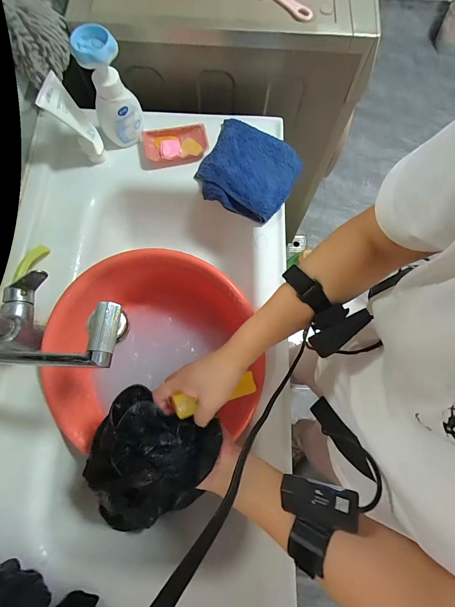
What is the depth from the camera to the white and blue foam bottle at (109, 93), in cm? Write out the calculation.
Edge pixels: (83, 24), (131, 146)
Real span across the view ≈ 23.5 cm
Apparent span = sqrt((131 - 83)^2 + (146 - 24)^2) = 131 px
Focal length ≈ 300 px
Depth = focal length * real span / apparent span = 300 * 23.5 / 131 = 53.8 cm
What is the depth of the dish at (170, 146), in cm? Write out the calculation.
Edge pixels: (141, 150), (208, 142)
Real span across the view ≈ 13.7 cm
Apparent span = sqrt((208 - 141)^2 + (150 - 142)^2) = 67 px
Depth = focal length * real span / apparent span = 300 * 13.7 / 67 = 61.3 cm
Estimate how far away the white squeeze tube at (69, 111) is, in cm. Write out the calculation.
Edge pixels: (42, 85), (101, 162)
Real span across the view ≈ 17.2 cm
Apparent span = sqrt((101 - 42)^2 + (162 - 85)^2) = 97 px
Depth = focal length * real span / apparent span = 300 * 17.2 / 97 = 53.2 cm
